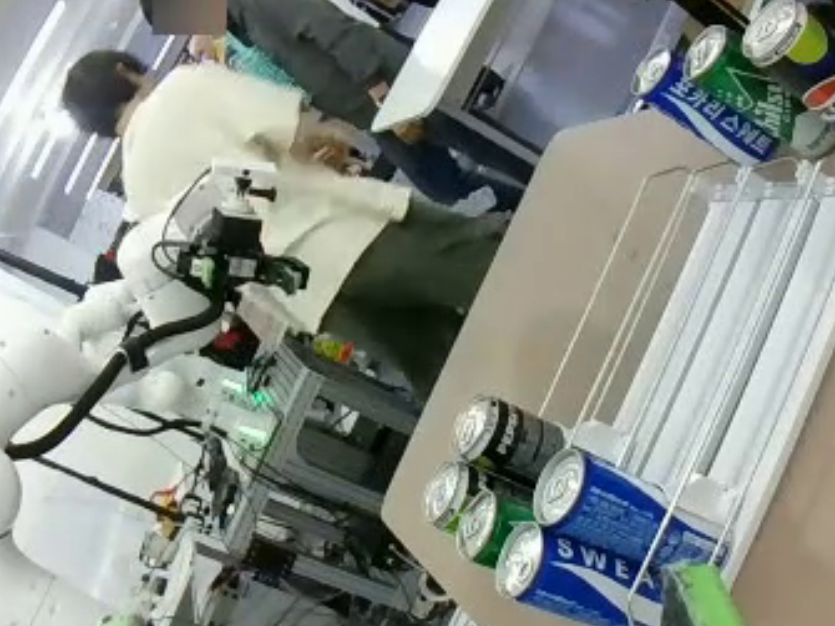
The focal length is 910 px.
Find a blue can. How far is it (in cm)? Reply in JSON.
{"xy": [564, 577], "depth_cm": 55.4}
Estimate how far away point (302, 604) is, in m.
3.494
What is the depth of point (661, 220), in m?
0.878
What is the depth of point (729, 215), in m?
0.763
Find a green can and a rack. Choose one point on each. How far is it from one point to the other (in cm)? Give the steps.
Green can: at (492, 515), depth ≈ 62.8 cm
Rack: at (704, 385), depth ≈ 70.2 cm
Gap across the image ≈ 19.1 cm
Depth gap = 70.2 - 62.8 = 7.4 cm
Total distance = √(gap across the image² + depth gap²) = √(19.1² + 7.4²) = 20.5 cm
